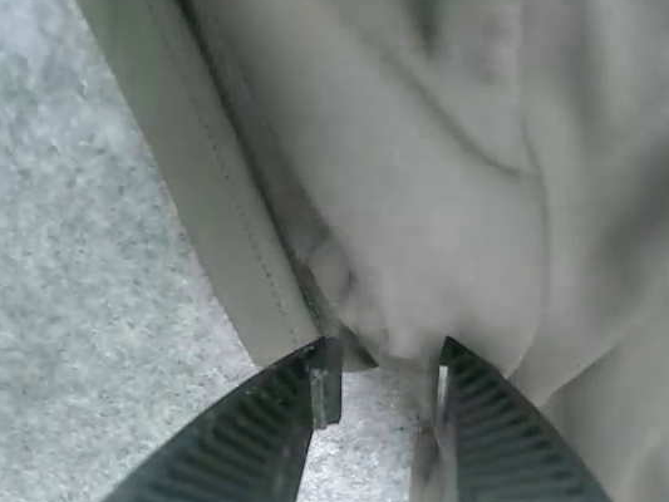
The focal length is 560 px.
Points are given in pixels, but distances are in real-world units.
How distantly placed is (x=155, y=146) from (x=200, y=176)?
0.01m

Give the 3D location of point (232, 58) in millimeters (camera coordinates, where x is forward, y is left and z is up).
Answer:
(118, 21, 40)

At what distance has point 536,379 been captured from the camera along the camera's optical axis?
14.5 cm

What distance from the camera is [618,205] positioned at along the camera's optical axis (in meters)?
0.13

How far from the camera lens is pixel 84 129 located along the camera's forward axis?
128mm

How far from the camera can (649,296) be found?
0.443 ft

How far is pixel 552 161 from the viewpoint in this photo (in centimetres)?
12.8

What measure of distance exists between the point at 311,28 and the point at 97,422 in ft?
0.38

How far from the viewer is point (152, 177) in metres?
0.13

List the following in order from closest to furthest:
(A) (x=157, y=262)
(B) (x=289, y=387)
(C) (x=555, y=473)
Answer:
(C) (x=555, y=473), (B) (x=289, y=387), (A) (x=157, y=262)

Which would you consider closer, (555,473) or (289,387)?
(555,473)

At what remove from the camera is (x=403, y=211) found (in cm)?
12.8

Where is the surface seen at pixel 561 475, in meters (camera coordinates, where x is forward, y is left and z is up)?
(0.084, -0.034, -0.034)

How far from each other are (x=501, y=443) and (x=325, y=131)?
0.233 ft

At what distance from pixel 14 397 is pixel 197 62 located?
10.3cm

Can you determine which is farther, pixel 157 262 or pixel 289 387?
pixel 157 262

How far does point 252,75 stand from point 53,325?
8.1 cm

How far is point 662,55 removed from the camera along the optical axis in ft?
0.39

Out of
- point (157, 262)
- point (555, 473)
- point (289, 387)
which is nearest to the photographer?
point (555, 473)

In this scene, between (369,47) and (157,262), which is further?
(157,262)

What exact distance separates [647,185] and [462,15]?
0.06 meters

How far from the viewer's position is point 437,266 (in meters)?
0.13

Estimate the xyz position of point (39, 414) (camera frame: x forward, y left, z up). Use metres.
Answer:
(0.157, 0.078, -0.044)
